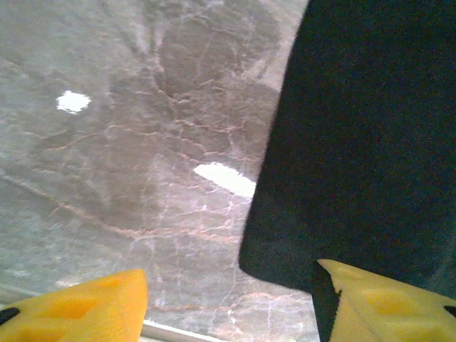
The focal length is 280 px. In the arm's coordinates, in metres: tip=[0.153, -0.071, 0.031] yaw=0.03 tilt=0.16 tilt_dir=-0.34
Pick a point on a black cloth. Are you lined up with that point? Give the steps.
Black cloth: pixel (357, 184)
Where the gripper would land: (219, 227)
Gap right in the picture ~ 0.055 m
Gap up in the picture ~ 0.015 m
Picture right, in the arm's axes = (cos(yaw), sin(yaw)) = (cos(0.03), sin(0.03)) = (1.000, 0.030)
Picture up, in the arm's axes = (-sin(yaw), cos(yaw)) = (-0.030, 1.000)
Move = gap right * picture right + gap up * picture up = 0.055 * (1.000, 0.030) + 0.015 * (-0.030, 1.000) = (0.055, 0.017) m
Target = tip + move = (0.153, -0.071) + (0.055, 0.017) = (0.208, -0.054) m
Length of the move = sqrt(0.055**2 + 0.017**2) = 0.058 m
Lined up (within 0.02 m)? 0.058 >= 0.02, so no
